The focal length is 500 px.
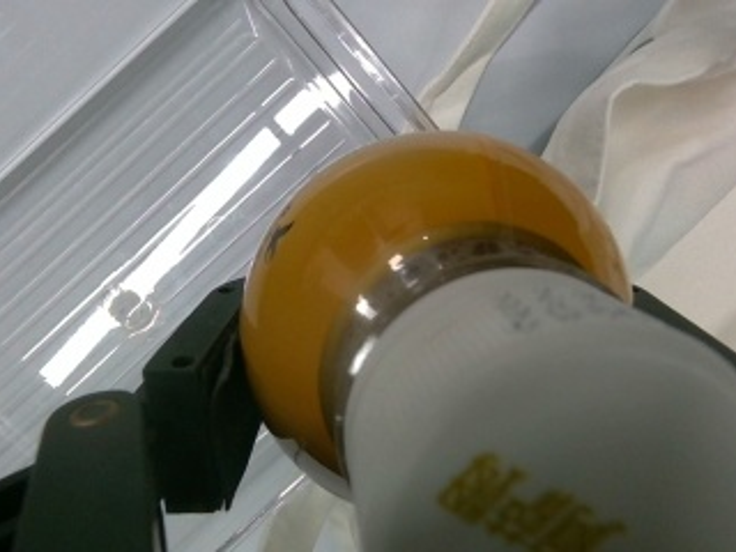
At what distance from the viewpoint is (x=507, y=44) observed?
0.216 metres

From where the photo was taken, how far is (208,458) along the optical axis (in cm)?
8.3

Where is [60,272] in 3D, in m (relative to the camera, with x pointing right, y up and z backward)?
(-0.130, 0.002, -0.212)

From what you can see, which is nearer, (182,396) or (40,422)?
(182,396)

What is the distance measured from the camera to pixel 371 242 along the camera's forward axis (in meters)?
0.082

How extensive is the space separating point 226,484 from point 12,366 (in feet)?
0.601

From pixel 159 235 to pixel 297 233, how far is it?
14.9cm

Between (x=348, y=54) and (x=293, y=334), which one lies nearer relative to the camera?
(x=293, y=334)

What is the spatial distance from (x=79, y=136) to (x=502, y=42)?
0.182 metres

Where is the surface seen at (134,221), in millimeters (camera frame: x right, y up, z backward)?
(-99, 23, -212)

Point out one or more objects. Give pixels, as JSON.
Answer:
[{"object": "orange light bulb", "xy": [405, 277]}]

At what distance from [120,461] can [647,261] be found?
178 mm

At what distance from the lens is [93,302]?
216 millimetres

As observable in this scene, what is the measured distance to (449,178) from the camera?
0.084 m

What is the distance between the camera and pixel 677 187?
0.517ft

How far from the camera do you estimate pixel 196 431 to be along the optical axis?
8.2 centimetres

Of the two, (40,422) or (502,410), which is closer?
(502,410)

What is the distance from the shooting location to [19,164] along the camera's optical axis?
0.204m
